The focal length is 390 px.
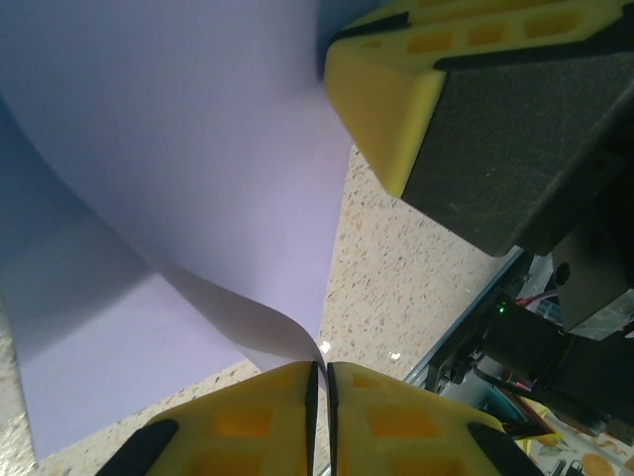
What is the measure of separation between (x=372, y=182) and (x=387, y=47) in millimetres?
71

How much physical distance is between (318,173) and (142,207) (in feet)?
0.194

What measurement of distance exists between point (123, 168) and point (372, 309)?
0.154m

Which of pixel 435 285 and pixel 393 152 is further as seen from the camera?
pixel 435 285

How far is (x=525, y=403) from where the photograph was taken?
0.715 meters

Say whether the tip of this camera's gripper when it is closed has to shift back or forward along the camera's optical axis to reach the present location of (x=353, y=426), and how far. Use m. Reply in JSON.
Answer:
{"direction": "back", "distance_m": 0.032}

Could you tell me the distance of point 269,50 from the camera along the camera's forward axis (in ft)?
0.317

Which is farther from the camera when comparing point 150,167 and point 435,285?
point 435,285

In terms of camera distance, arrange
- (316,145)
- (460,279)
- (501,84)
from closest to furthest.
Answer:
1. (501,84)
2. (316,145)
3. (460,279)

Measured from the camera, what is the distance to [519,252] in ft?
1.387

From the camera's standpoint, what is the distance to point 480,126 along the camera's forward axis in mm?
79

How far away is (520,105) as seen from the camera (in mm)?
73

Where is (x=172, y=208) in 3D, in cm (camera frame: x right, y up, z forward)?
(-3.6, 0.7, 9.6)

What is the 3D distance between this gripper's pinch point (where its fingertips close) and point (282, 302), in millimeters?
57

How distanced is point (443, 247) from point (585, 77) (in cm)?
18.6

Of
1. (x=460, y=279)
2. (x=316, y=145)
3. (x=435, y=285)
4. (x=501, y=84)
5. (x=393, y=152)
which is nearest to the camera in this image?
(x=501, y=84)

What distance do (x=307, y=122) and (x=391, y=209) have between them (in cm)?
7.4

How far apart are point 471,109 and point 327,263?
0.302ft

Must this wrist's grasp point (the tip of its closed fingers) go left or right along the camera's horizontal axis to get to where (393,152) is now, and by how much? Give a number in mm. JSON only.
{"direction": "right", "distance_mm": 17}

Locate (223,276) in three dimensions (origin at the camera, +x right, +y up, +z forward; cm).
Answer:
(-2.9, -1.2, 11.9)

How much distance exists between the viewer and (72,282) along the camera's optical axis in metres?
0.086

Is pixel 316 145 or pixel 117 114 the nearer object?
pixel 117 114

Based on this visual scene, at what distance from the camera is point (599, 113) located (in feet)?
0.227

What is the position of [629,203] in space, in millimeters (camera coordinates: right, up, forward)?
(74, 8, 90)

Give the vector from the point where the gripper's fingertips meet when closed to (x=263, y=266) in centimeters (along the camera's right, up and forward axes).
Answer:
(-1.9, 2.5, 3.7)

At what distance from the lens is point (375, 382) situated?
0.077 meters

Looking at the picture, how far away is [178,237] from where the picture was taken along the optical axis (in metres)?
0.102
